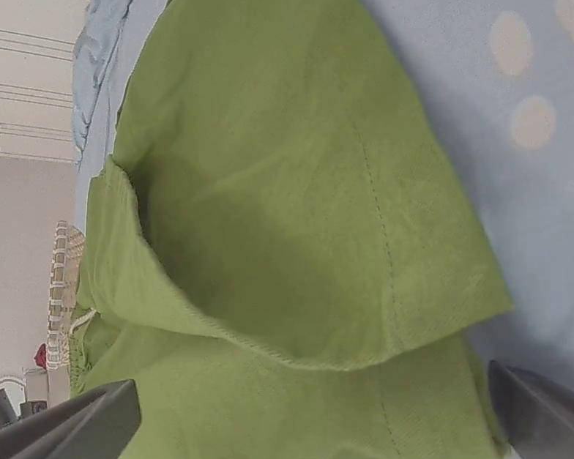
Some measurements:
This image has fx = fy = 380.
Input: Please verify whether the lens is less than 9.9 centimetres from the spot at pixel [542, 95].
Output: Yes.
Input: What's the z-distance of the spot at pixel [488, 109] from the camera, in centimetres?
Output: Around 7.6 centimetres.
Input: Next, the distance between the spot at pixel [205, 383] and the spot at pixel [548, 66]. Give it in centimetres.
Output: Around 14.9 centimetres.
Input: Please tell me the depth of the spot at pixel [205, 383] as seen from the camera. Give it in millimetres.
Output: Around 143 millimetres.
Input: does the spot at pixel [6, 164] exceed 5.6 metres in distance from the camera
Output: No.
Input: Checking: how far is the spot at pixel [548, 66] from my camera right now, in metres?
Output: Around 0.064 metres.
